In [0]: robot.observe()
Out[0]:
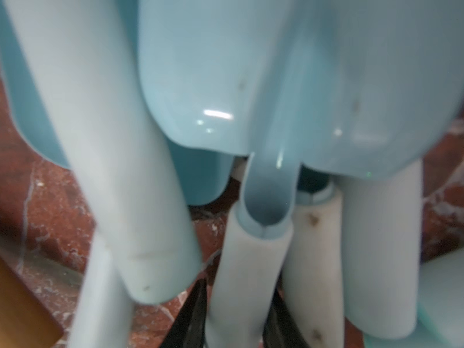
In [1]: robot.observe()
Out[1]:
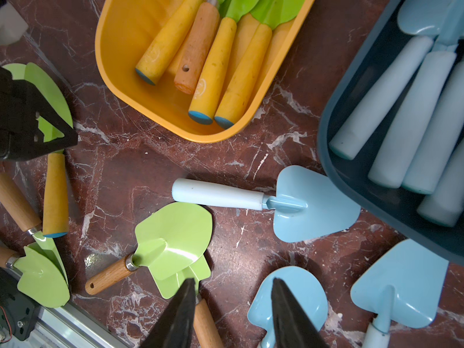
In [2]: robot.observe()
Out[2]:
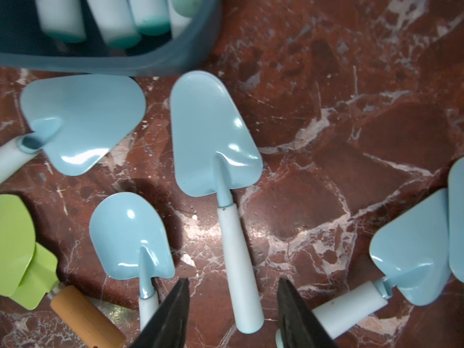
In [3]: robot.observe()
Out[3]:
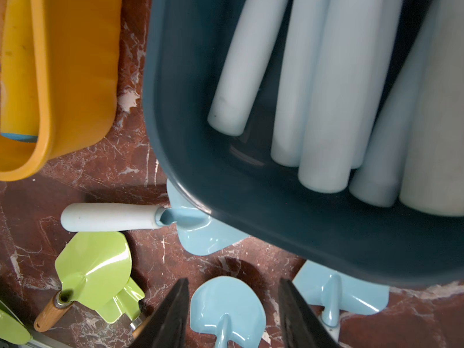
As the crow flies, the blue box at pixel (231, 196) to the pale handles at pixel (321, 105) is 6.4 cm.
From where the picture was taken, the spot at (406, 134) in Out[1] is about 16.5 cm away.
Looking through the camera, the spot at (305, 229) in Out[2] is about 17.9 cm away.
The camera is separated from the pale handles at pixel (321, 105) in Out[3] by 10.0 cm.
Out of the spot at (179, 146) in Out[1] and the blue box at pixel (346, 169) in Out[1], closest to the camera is the blue box at pixel (346, 169) in Out[1].
